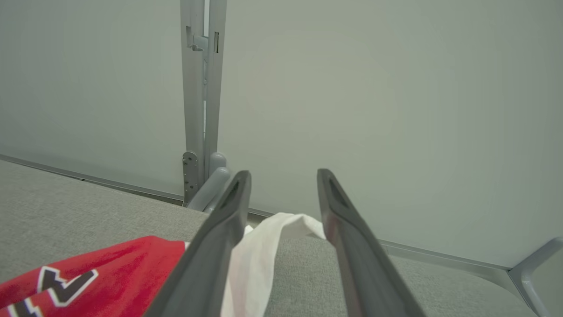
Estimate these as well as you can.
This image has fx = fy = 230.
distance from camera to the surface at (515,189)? roughly 523 mm
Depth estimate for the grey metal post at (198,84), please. roughly 458 mm
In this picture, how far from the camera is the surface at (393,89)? roughly 438 mm
